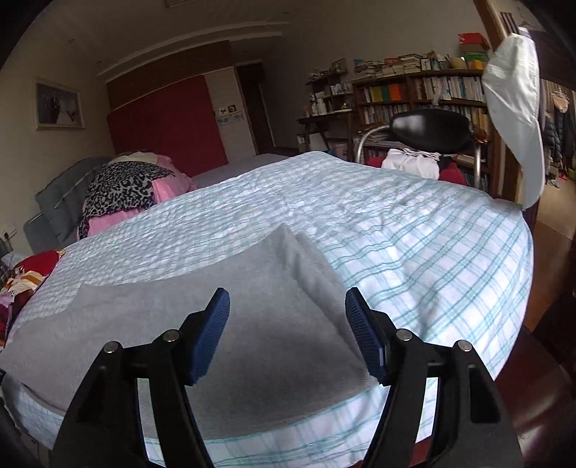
| distance camera to the spot at pixel 161,125 | 2.845 meters |
| the spot at pixel 439,284 compared to the spot at pixel 294,368, nearer | The spot at pixel 294,368 |
| the spot at pixel 294,368 to the spot at pixel 471,252 dist | 0.231 meters |
| real distance the spot at pixel 255,387 to the spot at pixel 439,284 | 0.195 meters |
